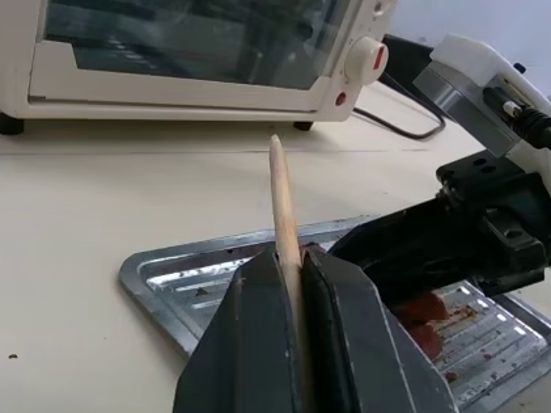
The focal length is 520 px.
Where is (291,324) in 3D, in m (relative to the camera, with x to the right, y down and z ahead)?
(0.002, 0.016, 0.070)

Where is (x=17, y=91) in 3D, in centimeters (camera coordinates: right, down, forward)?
(-13.8, -6.1, 27.2)

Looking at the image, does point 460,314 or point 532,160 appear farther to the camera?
point 460,314

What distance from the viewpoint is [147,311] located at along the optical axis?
0.657ft

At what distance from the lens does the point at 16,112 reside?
27.5 cm

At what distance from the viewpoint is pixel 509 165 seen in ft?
0.749

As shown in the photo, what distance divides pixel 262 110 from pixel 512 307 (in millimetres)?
234

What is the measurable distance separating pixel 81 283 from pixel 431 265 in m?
0.150

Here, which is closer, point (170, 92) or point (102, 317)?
point (102, 317)

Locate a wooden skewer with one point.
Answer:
[279,198]

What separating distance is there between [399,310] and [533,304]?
144 mm

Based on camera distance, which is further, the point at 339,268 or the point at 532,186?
the point at 532,186

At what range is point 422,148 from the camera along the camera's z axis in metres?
0.582

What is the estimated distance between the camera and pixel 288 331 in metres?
0.069

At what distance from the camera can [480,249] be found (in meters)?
0.225

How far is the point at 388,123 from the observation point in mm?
614

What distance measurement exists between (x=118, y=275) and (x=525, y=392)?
0.201m

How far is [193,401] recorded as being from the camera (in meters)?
0.063
